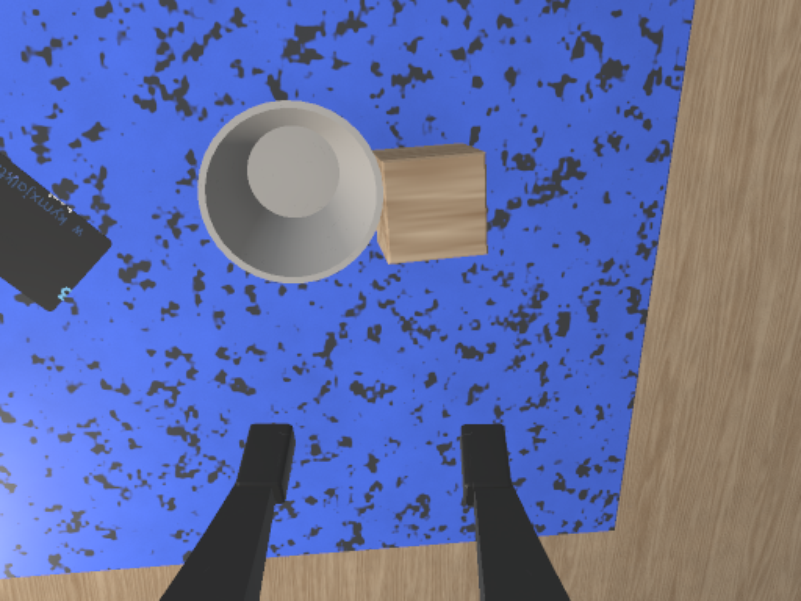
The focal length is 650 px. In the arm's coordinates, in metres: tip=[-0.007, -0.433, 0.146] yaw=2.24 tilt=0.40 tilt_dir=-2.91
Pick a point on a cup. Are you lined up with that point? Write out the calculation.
Cup: pixel (290, 191)
Spot straight below the gripper: (337, 252)
Error right in the image ≈ -0.021 m
Error up in the image ≈ 0.019 m
Image right, in the arm's axes = (cos(yaw), sin(yaw)) = (cos(2.24), sin(2.24)) = (-0.620, 0.784)
Image up, in the arm's axes = (-sin(yaw), cos(yaw)) = (-0.784, -0.620)
Move = error right * image right + error up * image up = -0.021 * (-0.620, 0.784) + 0.019 * (-0.784, -0.620) = (-0.002, -0.028) m
Goal = tip + move = (-0.007, -0.433) + (-0.002, -0.028) = (-0.009, -0.461) m
Distance to move = sqrt((-0.002)^2 + (-0.028)^2) = 0.028 m
Lined up (within 0.02 m)? 0.028 >= 0.02, so no
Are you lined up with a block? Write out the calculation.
Block: pixel (432, 202)
Spot straight below the gripper: (337, 252)
Error right in the image ≈ 0.048 m
Error up in the image ≈ 0.018 m
Image right, in the arm's axes = (cos(yaw), sin(yaw)) = (cos(2.24), sin(2.24)) = (-0.620, 0.784)
Image up, in the arm's axes = (-sin(yaw), cos(yaw)) = (-0.784, -0.620)
Move = error right * image right + error up * image up = 0.048 * (-0.620, 0.784) + 0.018 * (-0.784, -0.620) = (-0.044, 0.026) m
Goal = tip + move = (-0.007, -0.433) + (-0.044, 0.026) = (-0.051, -0.407) m
Distance to move = sqrt((-0.044)^2 + 0.026^2) = 0.051 m
Lined up (within 0.02 m)? 0.051 >= 0.02, so no
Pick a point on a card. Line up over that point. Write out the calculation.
Card: pixel (43, 240)
Spot straight below the gripper: (337, 252)
Error right in the image ≈ -0.152 m
Error up in the image ≈ -0.002 m
Image right, in the arm's axes = (cos(yaw), sin(yaw)) = (cos(2.24), sin(2.24)) = (-0.620, 0.784)
Image up, in the arm's axes = (-sin(yaw), cos(yaw)) = (-0.784, -0.620)
Move = error right * image right + error up * image up = -0.152 * (-0.620, 0.784) + (-0.002) * (-0.784, -0.620) = (0.096, -0.118) m
Goal = tip + move = (-0.007, -0.433) + (0.096, -0.118) = (0.089, -0.551) m
Distance to move = sqrt(0.096^2 + (-0.118)^2) = 0.152 m
Already lined up (within 0.02 m)? 0.152 >= 0.02, so no
